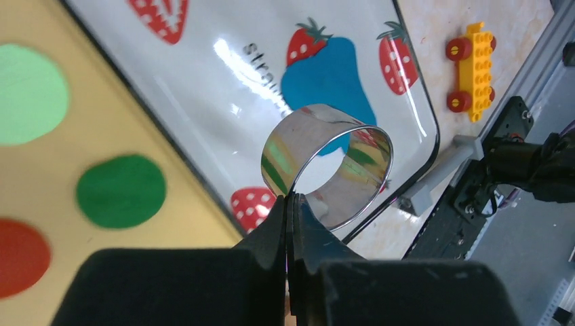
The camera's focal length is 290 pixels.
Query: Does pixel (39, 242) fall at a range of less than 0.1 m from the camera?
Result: no
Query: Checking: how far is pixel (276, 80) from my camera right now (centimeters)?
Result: 27.5
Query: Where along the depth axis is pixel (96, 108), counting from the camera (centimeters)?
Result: 21.9
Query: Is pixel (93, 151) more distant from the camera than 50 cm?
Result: no
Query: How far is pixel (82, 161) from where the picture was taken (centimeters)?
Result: 22.1
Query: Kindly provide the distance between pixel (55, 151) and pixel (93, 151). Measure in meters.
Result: 0.024
